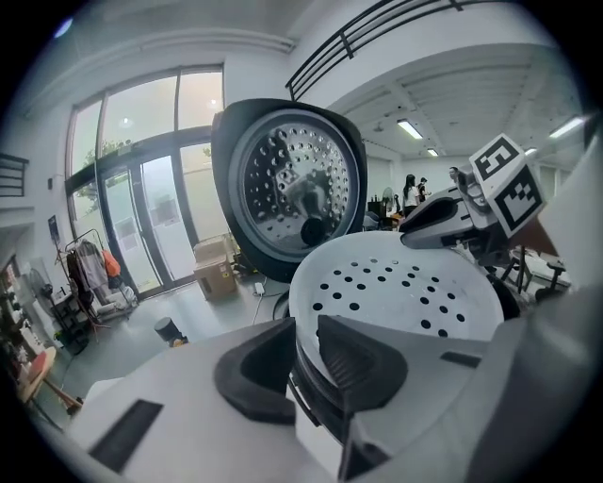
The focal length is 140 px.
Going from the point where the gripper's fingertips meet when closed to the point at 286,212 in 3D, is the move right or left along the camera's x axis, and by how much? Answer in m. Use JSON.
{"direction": "left", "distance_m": 0.034}

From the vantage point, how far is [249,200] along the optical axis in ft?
0.540

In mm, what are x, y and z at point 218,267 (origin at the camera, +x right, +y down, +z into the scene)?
(-1163, 296, 1738)

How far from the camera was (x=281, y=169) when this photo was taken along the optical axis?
0.586ft

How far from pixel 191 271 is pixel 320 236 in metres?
2.984

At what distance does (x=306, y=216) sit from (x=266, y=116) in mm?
151

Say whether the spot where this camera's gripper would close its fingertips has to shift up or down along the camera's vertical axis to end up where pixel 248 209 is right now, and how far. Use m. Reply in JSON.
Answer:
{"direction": "up", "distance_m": 0.097}

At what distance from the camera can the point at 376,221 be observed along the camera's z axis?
3.284 metres

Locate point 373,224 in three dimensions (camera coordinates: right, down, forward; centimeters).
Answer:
(163.9, -50.9, 318.4)

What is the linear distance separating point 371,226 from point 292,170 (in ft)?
11.287

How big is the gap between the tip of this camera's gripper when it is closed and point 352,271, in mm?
82

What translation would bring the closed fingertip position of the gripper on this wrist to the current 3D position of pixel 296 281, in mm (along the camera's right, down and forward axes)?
(-16, -18, 26)

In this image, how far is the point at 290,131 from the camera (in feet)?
0.543

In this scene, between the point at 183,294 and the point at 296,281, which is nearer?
the point at 296,281

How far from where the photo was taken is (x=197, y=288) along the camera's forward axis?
207.4 centimetres

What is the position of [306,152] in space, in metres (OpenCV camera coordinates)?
(0.003, -0.138, 0.190)

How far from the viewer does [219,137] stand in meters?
0.115

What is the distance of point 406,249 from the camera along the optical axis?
0.532 feet

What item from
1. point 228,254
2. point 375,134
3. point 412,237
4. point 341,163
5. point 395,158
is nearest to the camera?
point 412,237

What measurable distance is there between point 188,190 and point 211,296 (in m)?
1.837

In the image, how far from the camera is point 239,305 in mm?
1592

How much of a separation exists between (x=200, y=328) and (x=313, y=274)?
6.037 ft

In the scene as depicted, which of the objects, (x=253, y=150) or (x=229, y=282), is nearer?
(x=253, y=150)

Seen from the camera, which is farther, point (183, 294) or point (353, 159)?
point (183, 294)

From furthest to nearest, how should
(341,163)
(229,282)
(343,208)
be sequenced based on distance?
(229,282) > (343,208) > (341,163)

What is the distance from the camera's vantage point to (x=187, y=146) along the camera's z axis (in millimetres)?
1774
